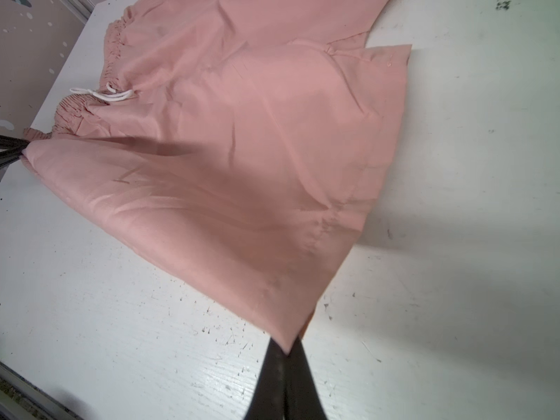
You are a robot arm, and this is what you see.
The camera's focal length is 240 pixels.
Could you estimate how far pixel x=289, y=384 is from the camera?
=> 6.7cm
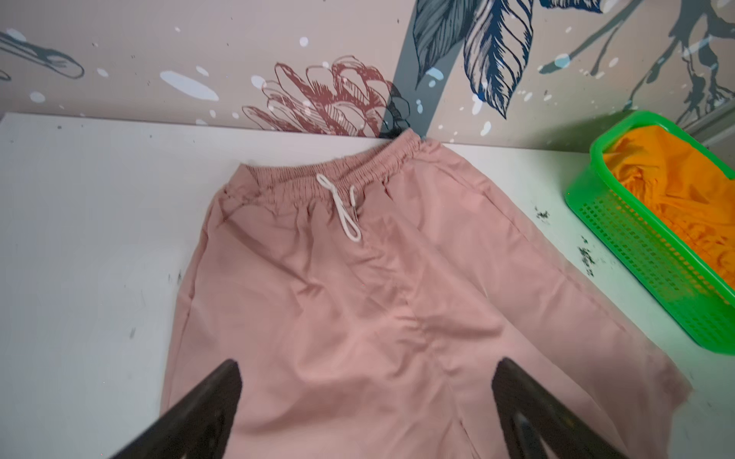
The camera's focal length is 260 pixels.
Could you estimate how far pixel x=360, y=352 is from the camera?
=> 29.5cm
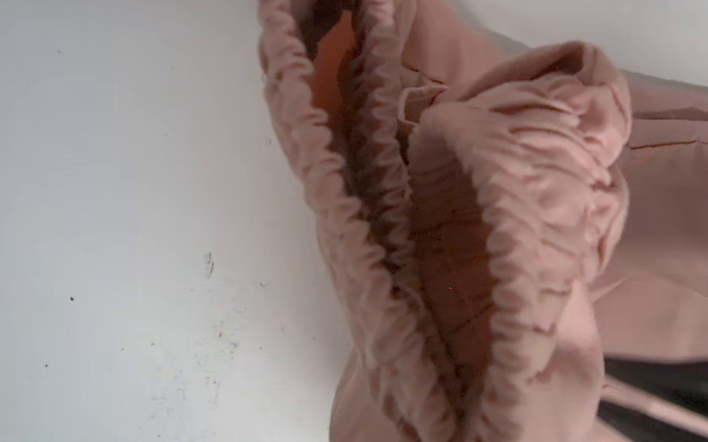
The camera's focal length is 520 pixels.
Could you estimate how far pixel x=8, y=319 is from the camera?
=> 30.0cm
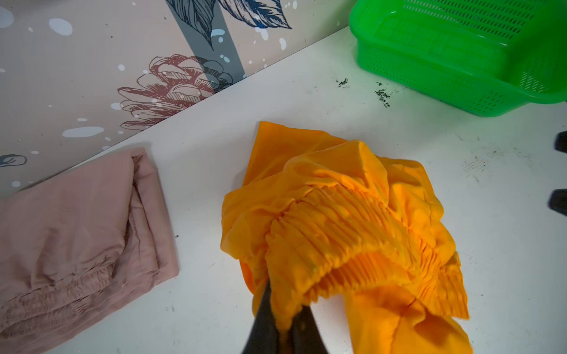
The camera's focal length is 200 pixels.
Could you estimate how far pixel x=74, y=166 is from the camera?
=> 45.1cm
